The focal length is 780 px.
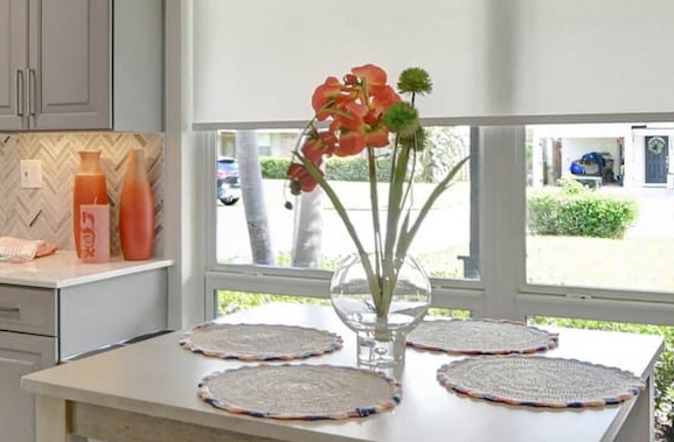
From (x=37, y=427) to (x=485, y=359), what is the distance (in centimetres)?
88

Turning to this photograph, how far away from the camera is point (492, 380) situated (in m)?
1.42

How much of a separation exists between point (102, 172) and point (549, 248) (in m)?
1.76

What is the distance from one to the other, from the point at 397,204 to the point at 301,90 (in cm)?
145

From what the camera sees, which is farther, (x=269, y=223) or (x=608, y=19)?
(x=269, y=223)

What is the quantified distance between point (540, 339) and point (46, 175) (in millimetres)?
2395

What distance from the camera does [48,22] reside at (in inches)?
115

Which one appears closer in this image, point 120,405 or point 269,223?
point 120,405

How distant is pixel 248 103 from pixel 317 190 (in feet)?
1.40

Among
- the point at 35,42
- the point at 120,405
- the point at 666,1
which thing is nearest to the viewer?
the point at 120,405

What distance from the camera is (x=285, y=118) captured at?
2904mm

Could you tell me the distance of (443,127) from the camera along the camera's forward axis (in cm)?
273

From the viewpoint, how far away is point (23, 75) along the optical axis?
9.81 feet

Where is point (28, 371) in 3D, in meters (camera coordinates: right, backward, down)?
(-1.05, -2.63, 0.51)

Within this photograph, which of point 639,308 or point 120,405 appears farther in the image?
point 639,308

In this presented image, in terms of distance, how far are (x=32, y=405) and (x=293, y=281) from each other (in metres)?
1.02

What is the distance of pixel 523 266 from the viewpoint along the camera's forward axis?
2.62 m

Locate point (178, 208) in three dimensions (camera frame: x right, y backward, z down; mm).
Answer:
(-631, -3088, -51)

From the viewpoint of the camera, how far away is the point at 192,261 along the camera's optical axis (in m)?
3.15

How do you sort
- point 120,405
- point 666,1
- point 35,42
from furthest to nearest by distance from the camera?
point 35,42
point 666,1
point 120,405

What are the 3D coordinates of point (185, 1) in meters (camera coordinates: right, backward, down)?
(-0.60, -3.08, -0.87)

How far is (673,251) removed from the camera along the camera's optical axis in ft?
7.97

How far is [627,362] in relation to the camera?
5.15ft
